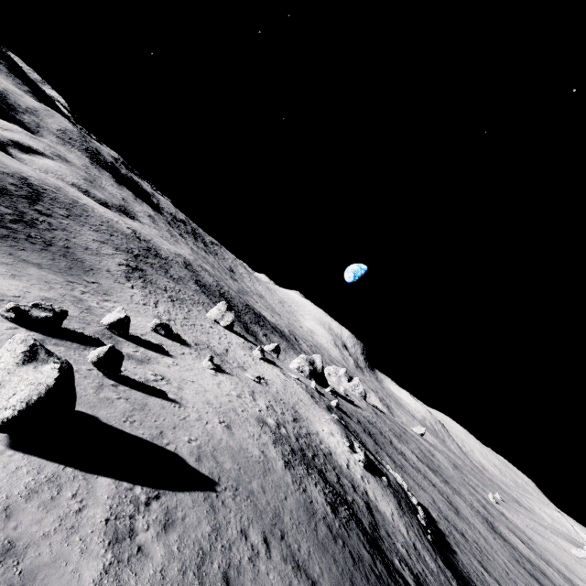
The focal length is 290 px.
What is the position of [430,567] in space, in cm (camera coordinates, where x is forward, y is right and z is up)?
(2312, 1088, -2164)

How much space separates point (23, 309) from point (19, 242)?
23.5 metres

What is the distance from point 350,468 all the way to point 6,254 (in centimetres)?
4019

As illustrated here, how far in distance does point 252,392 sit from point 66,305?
62.9 ft

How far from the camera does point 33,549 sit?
6270mm

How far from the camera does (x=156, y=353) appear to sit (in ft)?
86.8

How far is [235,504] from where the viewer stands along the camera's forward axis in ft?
38.6

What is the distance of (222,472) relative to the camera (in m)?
13.1

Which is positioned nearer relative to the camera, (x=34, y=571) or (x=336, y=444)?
(x=34, y=571)

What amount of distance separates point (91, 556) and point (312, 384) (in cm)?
5211

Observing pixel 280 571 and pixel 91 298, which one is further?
pixel 91 298

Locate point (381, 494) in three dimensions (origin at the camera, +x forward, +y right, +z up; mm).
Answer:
(28094, 8472, -19358)

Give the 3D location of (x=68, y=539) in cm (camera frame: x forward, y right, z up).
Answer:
(685, -526, -577)

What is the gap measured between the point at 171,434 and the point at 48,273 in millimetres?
29833

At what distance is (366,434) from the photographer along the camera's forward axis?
190 feet

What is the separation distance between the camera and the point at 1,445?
8.13m

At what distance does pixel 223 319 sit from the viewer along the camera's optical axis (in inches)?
2468

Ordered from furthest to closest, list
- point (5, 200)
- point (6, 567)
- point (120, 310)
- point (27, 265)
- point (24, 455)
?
point (5, 200)
point (27, 265)
point (120, 310)
point (24, 455)
point (6, 567)

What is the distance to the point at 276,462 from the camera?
17844 millimetres

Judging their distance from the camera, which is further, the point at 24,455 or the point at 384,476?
the point at 384,476

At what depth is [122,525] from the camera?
7.98 metres

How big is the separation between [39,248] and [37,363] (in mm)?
36161

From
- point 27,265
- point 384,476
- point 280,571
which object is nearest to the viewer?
point 280,571
